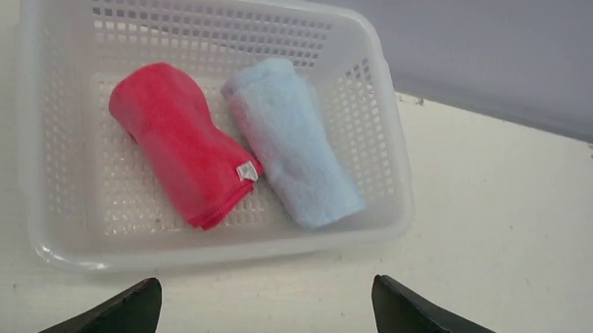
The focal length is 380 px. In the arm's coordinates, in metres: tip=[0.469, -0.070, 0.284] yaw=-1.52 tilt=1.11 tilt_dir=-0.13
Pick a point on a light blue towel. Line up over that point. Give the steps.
Light blue towel: at (272, 102)
Going straight down, the gripper lands at: (188, 299)
Error right in the picture ≈ 0.067 m
Error up in the picture ≈ 0.201 m
Picture right, in the arm's axes = (cos(yaw), sin(yaw)) = (cos(-1.52), sin(-1.52)) = (0.051, -0.999)
Picture up, in the arm's axes = (-sin(yaw), cos(yaw)) = (0.999, 0.051)
Move = error right · picture right + error up · picture up = 0.067 · (0.051, -0.999) + 0.201 · (0.999, 0.051) = (0.204, -0.057) m
Target = tip + move = (0.469, -0.070) + (0.204, -0.057) = (0.673, -0.127) m
Distance to move = √(0.204² + (-0.057)²) = 0.212 m
Lined up already (within 0.02 m)? 0.212 ≥ 0.02, so no
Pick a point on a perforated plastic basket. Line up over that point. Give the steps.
Perforated plastic basket: at (100, 213)
Going straight down, the gripper lands at: (188, 299)
Error right in the picture ≈ -0.092 m
Error up in the picture ≈ 0.084 m
Picture right, in the arm's axes = (cos(yaw), sin(yaw)) = (cos(-1.52), sin(-1.52)) = (0.051, -0.999)
Picture up, in the arm's axes = (-sin(yaw), cos(yaw)) = (0.999, 0.051)
Move = error right · picture right + error up · picture up = -0.092 · (0.051, -0.999) + 0.084 · (0.999, 0.051) = (0.079, 0.096) m
Target = tip + move = (0.469, -0.070) + (0.079, 0.096) = (0.548, 0.026) m
Distance to move = √(0.079² + 0.096²) = 0.124 m
Lined up already (within 0.02 m)? 0.124 ≥ 0.02, so no
